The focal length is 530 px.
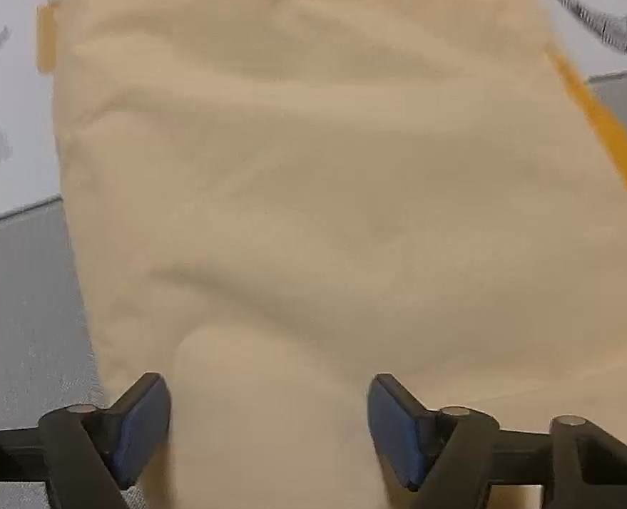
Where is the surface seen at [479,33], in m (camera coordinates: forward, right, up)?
(0.245, 0.087, 0.113)

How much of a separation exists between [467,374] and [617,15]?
46.7cm

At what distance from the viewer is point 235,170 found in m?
0.173

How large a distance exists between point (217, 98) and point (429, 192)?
84mm

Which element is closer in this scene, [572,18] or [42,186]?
[42,186]

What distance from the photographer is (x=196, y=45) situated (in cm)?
20.5

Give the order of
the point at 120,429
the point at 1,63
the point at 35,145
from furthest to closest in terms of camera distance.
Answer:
the point at 1,63 > the point at 35,145 > the point at 120,429

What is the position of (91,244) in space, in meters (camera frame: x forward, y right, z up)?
(0.168, -0.075, 0.003)

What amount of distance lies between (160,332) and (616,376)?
0.558ft

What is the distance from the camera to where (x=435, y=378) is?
15.4cm

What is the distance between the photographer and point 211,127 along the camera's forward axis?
17.9 cm

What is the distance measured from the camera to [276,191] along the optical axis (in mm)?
171

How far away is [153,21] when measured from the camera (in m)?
0.212

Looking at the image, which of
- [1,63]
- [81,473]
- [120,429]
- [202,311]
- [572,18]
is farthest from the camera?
[572,18]

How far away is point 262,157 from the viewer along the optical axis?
17.6cm

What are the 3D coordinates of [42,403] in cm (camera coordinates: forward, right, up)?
(19.7, -11.5, -6.4)

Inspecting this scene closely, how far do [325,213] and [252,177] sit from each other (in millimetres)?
27

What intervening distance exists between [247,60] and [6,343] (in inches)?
6.49

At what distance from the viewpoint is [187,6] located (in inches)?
8.47

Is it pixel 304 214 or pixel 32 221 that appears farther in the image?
pixel 32 221

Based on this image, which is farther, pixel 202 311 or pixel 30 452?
pixel 202 311

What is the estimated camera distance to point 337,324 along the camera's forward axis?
0.153 meters

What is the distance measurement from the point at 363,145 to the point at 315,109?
22mm
